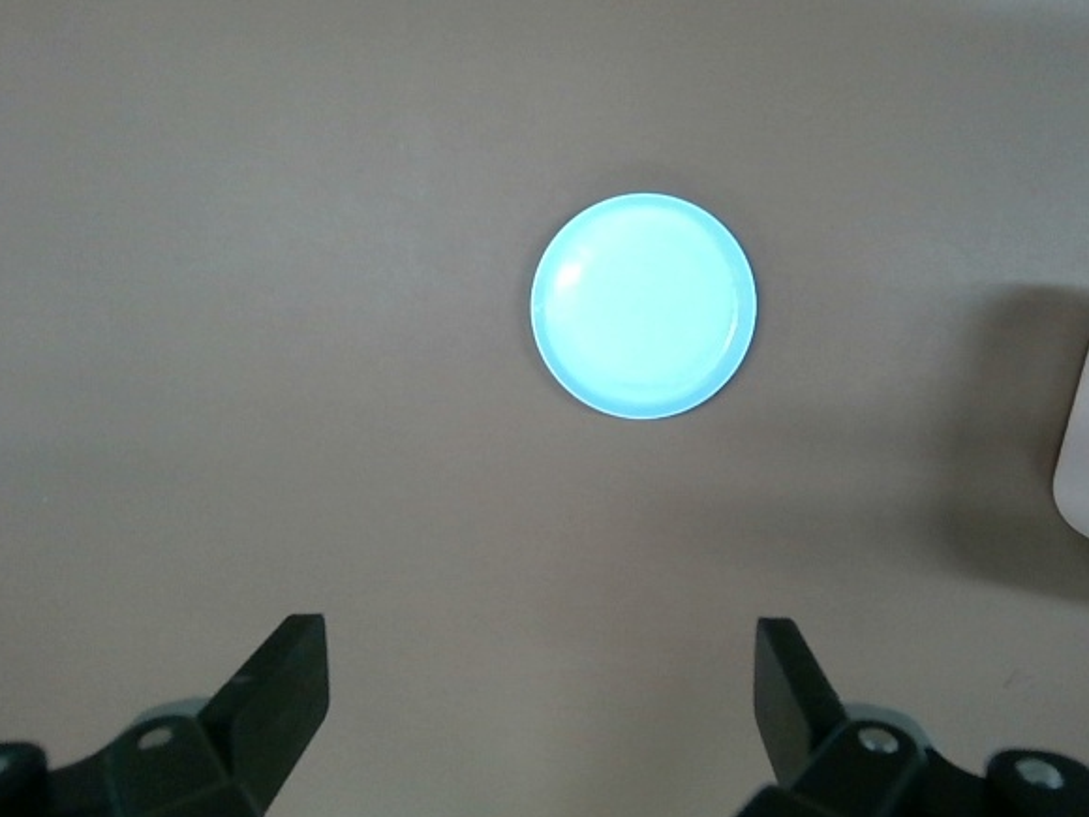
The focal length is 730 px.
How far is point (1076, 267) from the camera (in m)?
0.595
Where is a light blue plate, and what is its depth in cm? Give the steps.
Position in the image: (644, 290)
Opposite edges: (532, 306), (755, 306)
Size in the image = 755 - 532 = 223 px
True size ≈ 18.5 cm
Depth = focal length × true size / size in the image = 730 × 18.5 / 223 = 60.6 cm
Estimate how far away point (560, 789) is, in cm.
66.3
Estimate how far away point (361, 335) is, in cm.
63.7
